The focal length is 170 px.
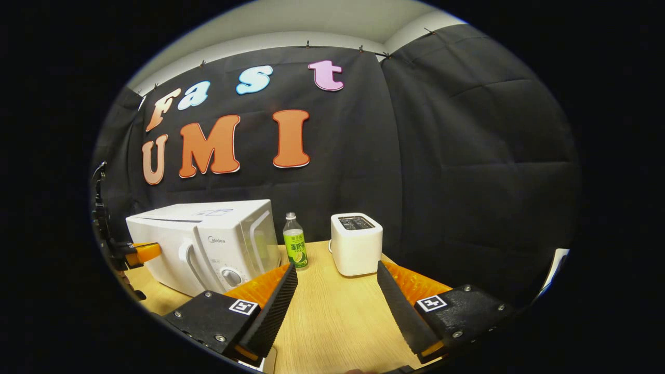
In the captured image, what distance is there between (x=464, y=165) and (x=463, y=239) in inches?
13.71

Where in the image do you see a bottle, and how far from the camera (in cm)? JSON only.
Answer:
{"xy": [294, 248], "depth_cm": 44.3}

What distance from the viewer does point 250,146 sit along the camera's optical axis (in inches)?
25.00

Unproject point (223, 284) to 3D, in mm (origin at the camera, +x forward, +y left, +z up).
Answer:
(220, 217, -209)

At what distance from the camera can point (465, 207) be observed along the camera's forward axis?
0.515m

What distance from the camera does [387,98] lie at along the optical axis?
785mm

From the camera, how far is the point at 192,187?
1.898 ft

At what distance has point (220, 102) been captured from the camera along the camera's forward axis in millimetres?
569

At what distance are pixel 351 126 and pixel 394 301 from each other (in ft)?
2.585

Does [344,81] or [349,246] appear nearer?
[349,246]

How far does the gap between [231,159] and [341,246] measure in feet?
1.982

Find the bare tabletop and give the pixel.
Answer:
(333, 322)

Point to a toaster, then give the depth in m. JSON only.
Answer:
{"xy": [356, 244], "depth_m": 0.381}

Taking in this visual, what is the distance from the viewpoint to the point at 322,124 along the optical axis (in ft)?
2.317

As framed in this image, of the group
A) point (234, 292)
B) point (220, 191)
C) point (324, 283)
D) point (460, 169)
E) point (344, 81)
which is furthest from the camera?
point (344, 81)

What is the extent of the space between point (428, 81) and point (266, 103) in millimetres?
831

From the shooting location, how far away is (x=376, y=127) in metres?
0.770

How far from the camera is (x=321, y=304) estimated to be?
11.21 inches

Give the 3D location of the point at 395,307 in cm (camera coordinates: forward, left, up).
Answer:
(7.9, -4.2, -8.9)
